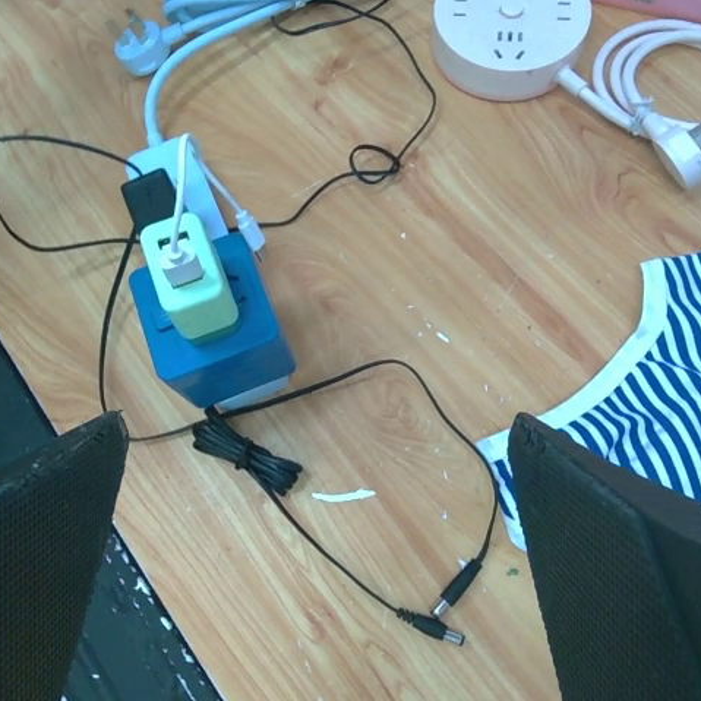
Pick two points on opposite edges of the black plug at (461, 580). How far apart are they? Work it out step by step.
Physical size ≈ 3.7 cm
Edges: (433, 616), (479, 559)
Size in the image = √((479 - 433)² + (616 - 559)²) = 73 px
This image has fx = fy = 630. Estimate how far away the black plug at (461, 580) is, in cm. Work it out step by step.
Distance from the camera = focal length × physical size / size in the image = 630 × 3.7 / 73 = 31.9 cm
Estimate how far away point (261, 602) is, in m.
0.329
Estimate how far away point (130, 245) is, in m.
0.365
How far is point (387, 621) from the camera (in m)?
0.320
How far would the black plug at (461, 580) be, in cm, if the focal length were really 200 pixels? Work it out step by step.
Distance from the camera = focal length × physical size / size in the image = 200 × 3.7 / 73 = 10.1 cm
